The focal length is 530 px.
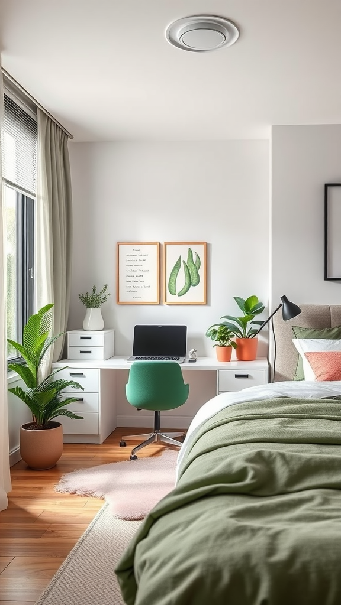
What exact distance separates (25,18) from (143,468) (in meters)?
2.85

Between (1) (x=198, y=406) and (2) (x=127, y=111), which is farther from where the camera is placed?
(1) (x=198, y=406)

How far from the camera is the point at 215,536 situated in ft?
4.33

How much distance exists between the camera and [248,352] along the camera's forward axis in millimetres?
4508

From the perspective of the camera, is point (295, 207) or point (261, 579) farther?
point (295, 207)

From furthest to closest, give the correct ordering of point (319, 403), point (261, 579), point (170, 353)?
point (170, 353) > point (319, 403) > point (261, 579)

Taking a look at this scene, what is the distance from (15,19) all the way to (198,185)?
2.41 meters

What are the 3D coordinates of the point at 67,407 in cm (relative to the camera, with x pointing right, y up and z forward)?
(-83, -85, 432)

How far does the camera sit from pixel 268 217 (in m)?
4.82

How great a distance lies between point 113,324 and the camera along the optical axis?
499 cm

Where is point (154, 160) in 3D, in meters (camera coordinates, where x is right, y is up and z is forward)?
(-0.15, 1.31, 4.93)

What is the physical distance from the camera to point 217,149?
4883 mm

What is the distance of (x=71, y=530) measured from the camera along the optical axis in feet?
8.96

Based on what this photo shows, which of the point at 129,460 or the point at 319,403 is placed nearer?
the point at 319,403

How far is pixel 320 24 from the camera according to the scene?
2.79 m

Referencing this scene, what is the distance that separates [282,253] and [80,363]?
1.92 m

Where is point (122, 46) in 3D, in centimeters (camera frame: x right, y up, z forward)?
(-27, 145, 303)

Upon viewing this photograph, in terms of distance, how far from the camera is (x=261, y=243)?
4.83 metres

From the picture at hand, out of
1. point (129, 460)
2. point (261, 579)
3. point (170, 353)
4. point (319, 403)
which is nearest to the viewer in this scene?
point (261, 579)

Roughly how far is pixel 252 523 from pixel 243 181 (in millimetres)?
3888

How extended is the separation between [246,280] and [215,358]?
0.76 meters

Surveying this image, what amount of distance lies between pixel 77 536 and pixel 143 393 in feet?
4.27

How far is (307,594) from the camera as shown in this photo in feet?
3.84
